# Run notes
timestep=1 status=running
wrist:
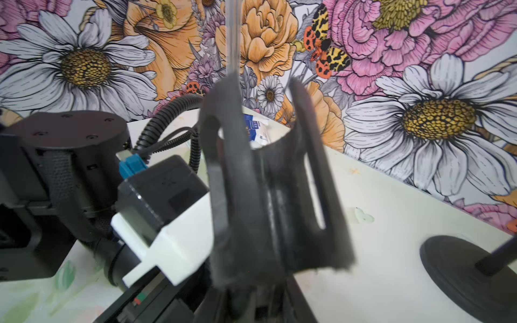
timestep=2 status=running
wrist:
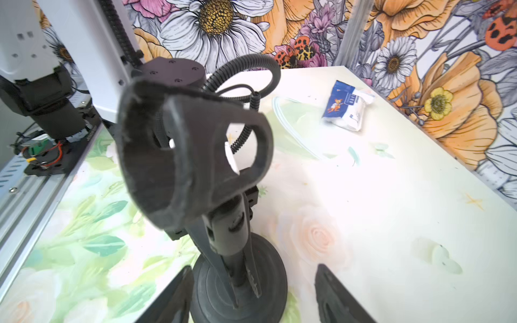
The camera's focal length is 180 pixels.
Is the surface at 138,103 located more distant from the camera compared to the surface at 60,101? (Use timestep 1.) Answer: yes
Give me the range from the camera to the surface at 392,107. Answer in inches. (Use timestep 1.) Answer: 16.0 inches
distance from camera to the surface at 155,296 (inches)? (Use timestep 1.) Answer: 4.4 inches
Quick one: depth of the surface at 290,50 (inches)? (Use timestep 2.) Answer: 23.9 inches
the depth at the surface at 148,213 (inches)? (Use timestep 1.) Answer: 2.8 inches
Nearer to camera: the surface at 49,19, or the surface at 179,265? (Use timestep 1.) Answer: the surface at 179,265
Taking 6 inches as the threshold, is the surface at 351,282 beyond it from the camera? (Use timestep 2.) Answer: yes
